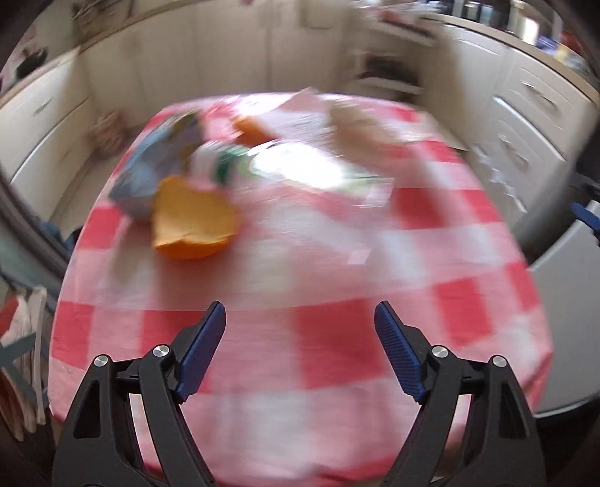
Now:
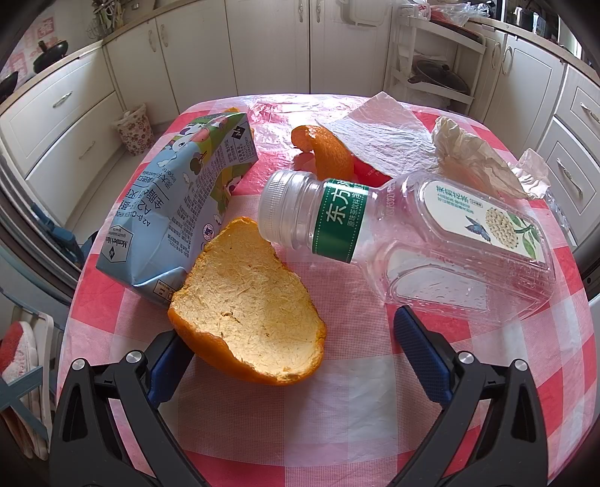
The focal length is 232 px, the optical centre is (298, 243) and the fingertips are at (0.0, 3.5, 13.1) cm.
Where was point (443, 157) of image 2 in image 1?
[338, 126]
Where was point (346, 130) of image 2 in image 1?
[271, 116]
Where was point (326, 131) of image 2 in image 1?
[251, 117]
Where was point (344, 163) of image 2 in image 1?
[260, 136]
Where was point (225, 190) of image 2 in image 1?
[186, 158]
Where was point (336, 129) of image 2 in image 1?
[263, 117]
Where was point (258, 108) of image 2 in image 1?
[216, 106]
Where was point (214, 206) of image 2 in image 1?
[179, 167]
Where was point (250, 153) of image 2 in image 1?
[203, 135]
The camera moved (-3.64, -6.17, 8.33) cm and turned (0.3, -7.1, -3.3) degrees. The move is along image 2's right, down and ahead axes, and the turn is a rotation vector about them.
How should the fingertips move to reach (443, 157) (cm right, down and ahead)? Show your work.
Same point in image 1: (338, 126)
Lens distortion: too large to triangulate
Depth by eye ≈ 14.1 cm
Right of the camera ≈ 10.9 cm
Down from the camera ≈ -6.5 cm
From the fingertips = (right, down, depth) − fingertips = (10.9, -6.5, 14.1) − (0.0, 3.5, 13.1) = (10.9, -10.0, 1.0) cm
Would the fingertips close on that exact spot? no
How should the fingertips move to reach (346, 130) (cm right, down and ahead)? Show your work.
Same point in image 1: (271, 116)
Lens distortion: too large to triangulate
Depth by eye ≈ 18.7 cm
Right of the camera ≈ 4.3 cm
Down from the camera ≈ -10.1 cm
From the fingertips = (right, down, depth) − fingertips = (4.3, -10.1, 18.7) − (0.0, 3.5, 13.1) = (4.3, -13.6, 5.6) cm
Would the fingertips close on that exact spot? no
